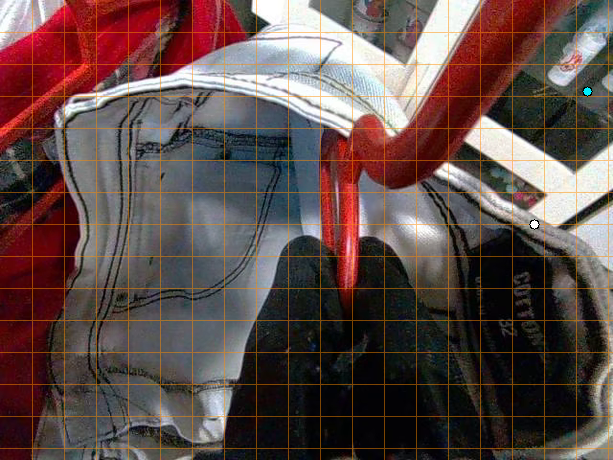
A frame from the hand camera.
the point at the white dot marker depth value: 77 mm
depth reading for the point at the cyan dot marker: 648 mm
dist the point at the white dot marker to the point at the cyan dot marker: 750 mm
